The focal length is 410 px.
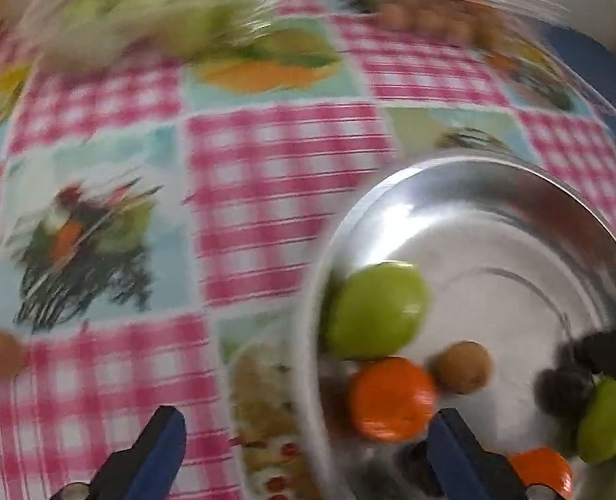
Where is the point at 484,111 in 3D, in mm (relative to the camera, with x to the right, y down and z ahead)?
(136, -112, 284)

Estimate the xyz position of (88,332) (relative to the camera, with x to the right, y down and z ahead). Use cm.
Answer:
(-10.9, 3.8, 17.7)

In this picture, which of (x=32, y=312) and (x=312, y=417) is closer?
(x=312, y=417)

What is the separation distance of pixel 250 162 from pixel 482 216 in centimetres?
14.2

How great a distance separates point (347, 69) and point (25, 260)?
24.7cm

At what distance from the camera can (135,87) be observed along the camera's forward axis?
0.25 meters

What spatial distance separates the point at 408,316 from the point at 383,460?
6.8 cm

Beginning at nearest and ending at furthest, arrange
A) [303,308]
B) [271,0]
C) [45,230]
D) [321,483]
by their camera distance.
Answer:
[321,483] → [303,308] → [45,230] → [271,0]

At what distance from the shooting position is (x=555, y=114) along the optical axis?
30.5 centimetres

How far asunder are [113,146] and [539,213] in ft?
0.88

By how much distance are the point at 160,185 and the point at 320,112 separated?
0.11 m

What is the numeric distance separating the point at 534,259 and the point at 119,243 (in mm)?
244

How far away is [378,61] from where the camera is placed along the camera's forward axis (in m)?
0.29

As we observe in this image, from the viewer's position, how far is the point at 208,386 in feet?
0.57

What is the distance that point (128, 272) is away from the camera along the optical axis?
0.19 metres

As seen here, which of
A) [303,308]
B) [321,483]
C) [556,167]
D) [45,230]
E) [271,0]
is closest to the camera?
[321,483]

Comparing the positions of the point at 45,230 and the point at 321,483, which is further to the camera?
the point at 45,230

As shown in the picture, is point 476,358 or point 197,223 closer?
point 476,358

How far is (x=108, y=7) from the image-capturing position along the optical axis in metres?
0.26

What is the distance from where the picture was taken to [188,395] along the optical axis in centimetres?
17.1

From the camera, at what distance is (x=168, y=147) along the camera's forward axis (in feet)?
0.75

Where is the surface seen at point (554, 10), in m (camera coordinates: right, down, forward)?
(0.216, -0.223, 0.268)

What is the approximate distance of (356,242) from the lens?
0.629 feet
